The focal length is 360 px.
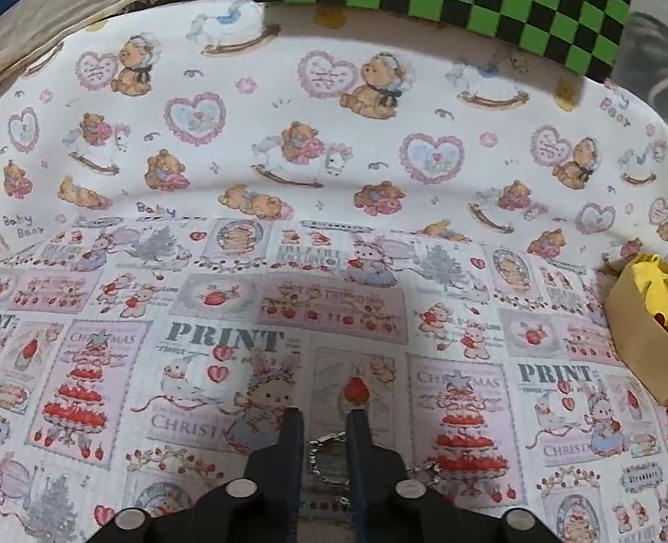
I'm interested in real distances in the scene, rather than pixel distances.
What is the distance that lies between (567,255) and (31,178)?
1.330 ft

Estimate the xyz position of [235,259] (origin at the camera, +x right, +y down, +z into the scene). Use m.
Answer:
(-0.055, -0.008, 0.199)

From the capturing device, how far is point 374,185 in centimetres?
21.0

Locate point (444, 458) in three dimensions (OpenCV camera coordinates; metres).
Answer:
(0.047, 0.075, 0.131)

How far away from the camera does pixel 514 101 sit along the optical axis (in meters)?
0.17

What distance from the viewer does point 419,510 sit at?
0.06m

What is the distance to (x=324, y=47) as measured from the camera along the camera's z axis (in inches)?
6.17

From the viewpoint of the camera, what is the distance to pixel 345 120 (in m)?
0.18

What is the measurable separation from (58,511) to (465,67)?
0.28 metres

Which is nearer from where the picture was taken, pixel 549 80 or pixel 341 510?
pixel 341 510

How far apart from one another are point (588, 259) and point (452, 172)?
5.75 inches

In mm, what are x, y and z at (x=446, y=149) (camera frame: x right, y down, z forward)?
(63, -70, 191)

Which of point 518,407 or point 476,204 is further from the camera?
point 476,204

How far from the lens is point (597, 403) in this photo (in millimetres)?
154

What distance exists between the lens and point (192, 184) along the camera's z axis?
0.21 m

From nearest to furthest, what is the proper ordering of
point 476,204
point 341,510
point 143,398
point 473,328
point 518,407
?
1. point 341,510
2. point 143,398
3. point 518,407
4. point 473,328
5. point 476,204

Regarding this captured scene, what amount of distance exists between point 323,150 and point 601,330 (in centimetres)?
21.8

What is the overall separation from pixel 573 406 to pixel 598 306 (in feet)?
0.35

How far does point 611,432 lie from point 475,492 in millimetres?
96

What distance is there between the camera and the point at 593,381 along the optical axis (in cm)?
16.5

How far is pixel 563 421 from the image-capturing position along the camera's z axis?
0.482 ft

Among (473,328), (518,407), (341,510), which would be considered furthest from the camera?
(473,328)

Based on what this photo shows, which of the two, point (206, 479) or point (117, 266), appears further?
point (117, 266)
